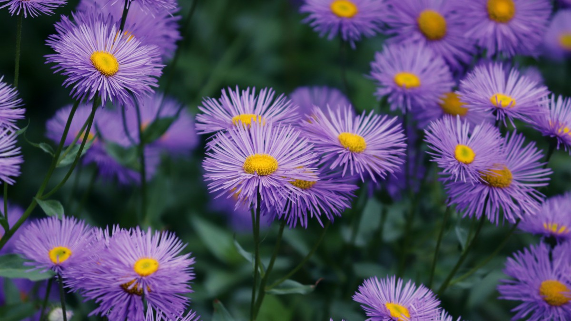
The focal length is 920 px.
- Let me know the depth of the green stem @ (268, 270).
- ~40.1 cm
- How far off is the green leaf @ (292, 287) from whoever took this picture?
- ~42.3 cm
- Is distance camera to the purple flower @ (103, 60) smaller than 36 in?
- Yes
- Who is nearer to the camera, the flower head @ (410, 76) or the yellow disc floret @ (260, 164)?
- The yellow disc floret
